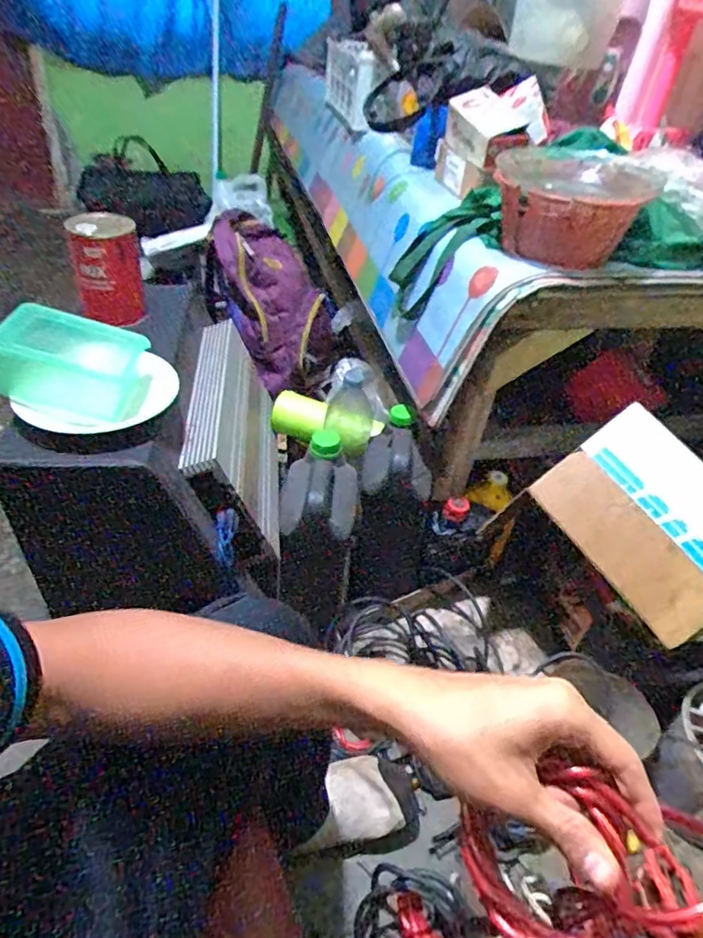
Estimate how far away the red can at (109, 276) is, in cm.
92.8
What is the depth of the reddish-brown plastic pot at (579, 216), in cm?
76.8
